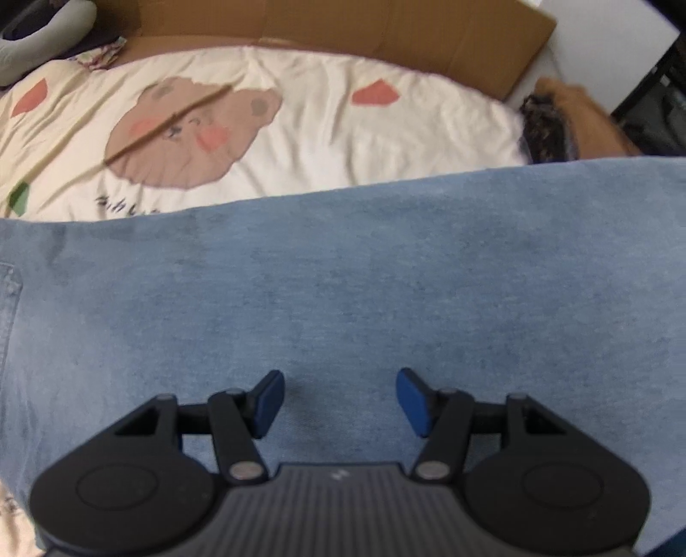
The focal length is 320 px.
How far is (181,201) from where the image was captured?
0.267 meters

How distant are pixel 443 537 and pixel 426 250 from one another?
151mm

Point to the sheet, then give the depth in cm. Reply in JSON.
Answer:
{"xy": [325, 142], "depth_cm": 31.3}

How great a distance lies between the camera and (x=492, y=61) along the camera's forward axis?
13.27 inches

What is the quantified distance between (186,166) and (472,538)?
0.353 m

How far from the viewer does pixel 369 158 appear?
1.036 feet

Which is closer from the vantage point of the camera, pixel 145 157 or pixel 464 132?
pixel 145 157

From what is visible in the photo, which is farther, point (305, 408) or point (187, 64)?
point (187, 64)

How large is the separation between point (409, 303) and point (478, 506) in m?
0.123

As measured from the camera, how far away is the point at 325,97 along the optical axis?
34.0 centimetres

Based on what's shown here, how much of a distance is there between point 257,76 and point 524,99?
0.389 meters

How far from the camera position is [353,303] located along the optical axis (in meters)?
0.165

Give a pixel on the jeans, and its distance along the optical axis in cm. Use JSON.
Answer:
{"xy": [343, 291], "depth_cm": 16.7}

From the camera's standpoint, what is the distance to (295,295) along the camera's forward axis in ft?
0.548

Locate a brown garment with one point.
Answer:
(596, 124)

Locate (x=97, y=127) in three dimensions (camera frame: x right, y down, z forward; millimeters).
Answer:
(-315, -234, 275)

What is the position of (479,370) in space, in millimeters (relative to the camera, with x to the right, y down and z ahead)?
(71, 32, 147)

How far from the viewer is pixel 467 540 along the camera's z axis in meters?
0.040

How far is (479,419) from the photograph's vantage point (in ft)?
0.294

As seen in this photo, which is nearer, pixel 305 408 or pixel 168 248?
pixel 305 408

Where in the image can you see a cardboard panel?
(343, 21)
